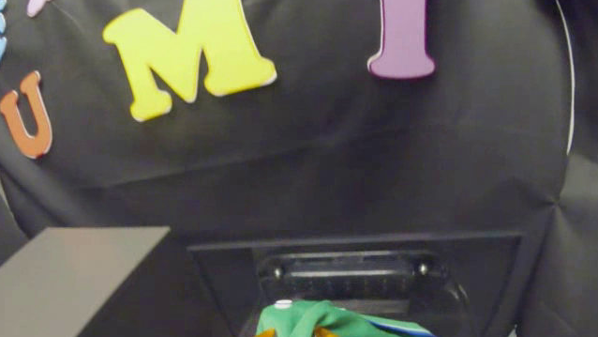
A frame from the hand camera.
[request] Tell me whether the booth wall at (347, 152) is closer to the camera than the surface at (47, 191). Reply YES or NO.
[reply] YES
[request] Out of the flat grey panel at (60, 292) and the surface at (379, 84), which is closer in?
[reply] flat grey panel at (60, 292)
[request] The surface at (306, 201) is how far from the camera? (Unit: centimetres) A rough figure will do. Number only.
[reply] 69
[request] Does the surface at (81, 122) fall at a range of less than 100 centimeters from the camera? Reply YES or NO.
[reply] YES
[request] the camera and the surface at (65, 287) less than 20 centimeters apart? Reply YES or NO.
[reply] NO
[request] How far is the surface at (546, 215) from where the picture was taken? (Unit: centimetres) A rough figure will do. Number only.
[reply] 50
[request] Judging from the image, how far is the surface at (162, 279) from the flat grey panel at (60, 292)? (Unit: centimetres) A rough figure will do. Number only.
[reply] 15
